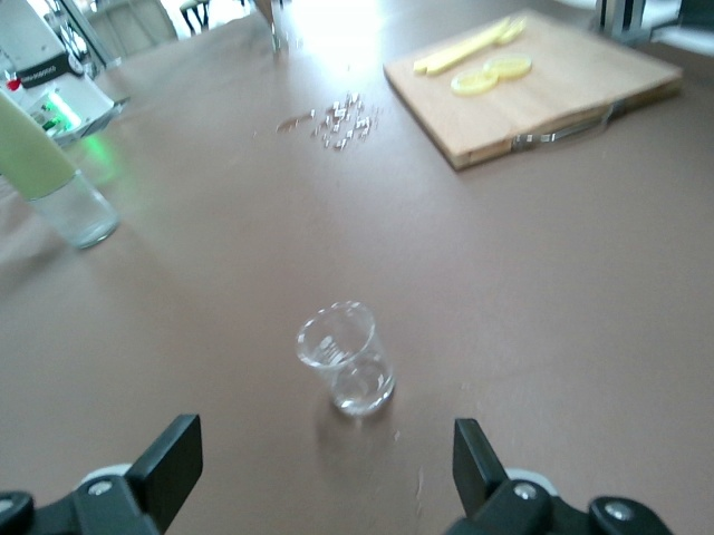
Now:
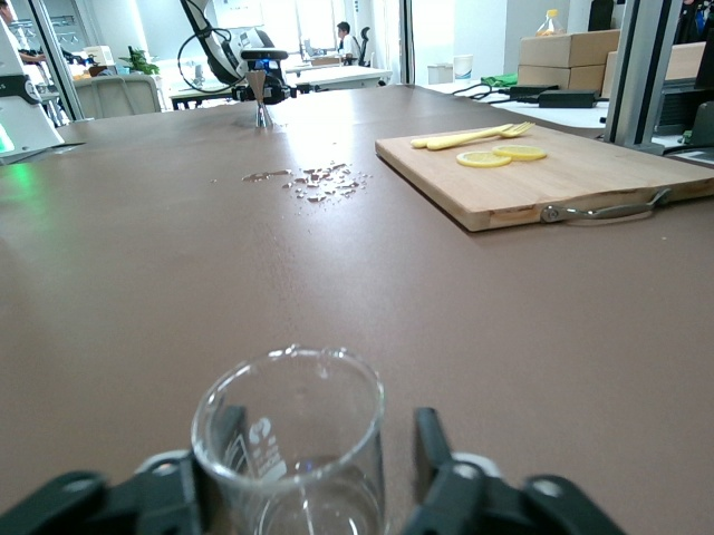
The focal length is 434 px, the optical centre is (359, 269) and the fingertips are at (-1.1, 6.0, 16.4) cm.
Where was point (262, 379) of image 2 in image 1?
[323, 320]
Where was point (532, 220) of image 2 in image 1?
[504, 151]
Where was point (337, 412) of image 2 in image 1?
[357, 329]
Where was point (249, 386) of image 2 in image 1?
[316, 325]
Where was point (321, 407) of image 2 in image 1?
[351, 328]
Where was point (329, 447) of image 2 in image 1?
[357, 344]
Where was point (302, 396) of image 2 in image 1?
[342, 324]
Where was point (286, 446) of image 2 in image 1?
[339, 346]
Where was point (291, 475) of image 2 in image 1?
[344, 359]
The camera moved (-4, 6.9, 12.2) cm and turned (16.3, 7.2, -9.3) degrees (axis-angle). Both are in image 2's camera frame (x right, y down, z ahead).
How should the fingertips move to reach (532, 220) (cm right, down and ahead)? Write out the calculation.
Match in image 1: (504, 151)
Lens distortion: small
Without the rotation = (504, 151) rotated by (-16.3, -7.2, 9.3) degrees = (449, 298)
Disparity in x = 449 - 532 = -83 px
Pixels from centre = 449 - 359 = 90 px
Depth = (focal length * move right - pixels from centre * move ahead) / disparity = (434 * (-4) - 90 * 12.2) / (-83) = (-1736 - 1098) / (-83) = -2834 / (-83) = 34.1 cm
Right of the camera = (x - centre x) * depth / focal length = (532 - 359) * 34.1 / 434 = 13.6 cm
Down from the camera = (y - centre y) * depth / focal length = (220 - 269) * 34.1 / 434 = -3.9 cm
From the fingertips = (right, down, depth) - fingertips = (13.6, -3.9, 34.1) - (-1.1, 6.0, 16.4) = (14.7, -9.9, 17.7) cm
Between the fingers? no
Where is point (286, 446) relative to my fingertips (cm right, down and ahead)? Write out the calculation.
Match in image 1: (339, 346)
Lens distortion: small
Without the rotation = (339, 346) rotated by (-16.3, -7.2, 9.3) degrees = (254, 476)
Disparity in x = 254 - 286 = -32 px
Pixels from centre = 254 - 359 = -105 px
Depth = (focal length * move right - pixels from centre * move ahead) / disparity = (434 * (-4) - (-105) * 12.2) / (-32) = (-1736 - (-1281)) / (-32) = -455 / (-32) = 14.2 cm
Right of the camera = (x - centre x) * depth / focal length = (286 - 359) * 14.2 / 434 = -2.4 cm
Down from the camera = (y - centre y) * depth / focal length = (446 - 269) * 14.2 / 434 = 5.8 cm
From the fingertips = (right, down, depth) - fingertips = (-2.4, 5.8, 14.2) - (-1.1, 6.0, 16.4) = (-1.3, -0.2, -2.2) cm
Between the fingers? yes
